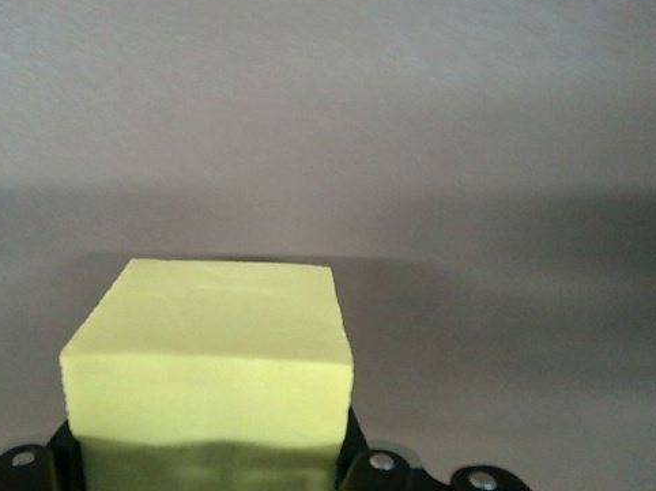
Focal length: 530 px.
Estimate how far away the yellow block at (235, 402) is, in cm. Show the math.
Real span ~ 6.2 cm
Endpoints: (67, 402), (349, 402)
Span in the image = 349 - 67 = 282 px
Distance = focal length * real span / span in the image = 530 * 6.2 / 282 = 11.7 cm
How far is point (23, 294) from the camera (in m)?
0.23
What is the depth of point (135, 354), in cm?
11.2
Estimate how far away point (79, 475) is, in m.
0.13
